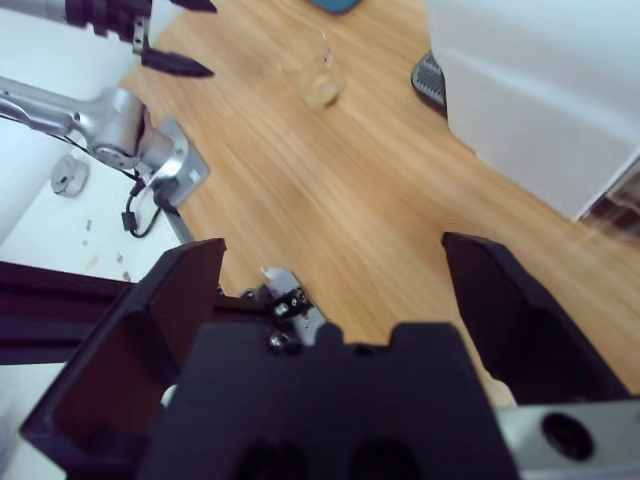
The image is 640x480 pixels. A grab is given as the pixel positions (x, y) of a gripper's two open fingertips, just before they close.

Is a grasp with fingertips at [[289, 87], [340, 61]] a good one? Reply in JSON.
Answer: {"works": true}

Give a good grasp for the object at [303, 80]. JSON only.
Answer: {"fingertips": [[286, 81], [334, 50]]}

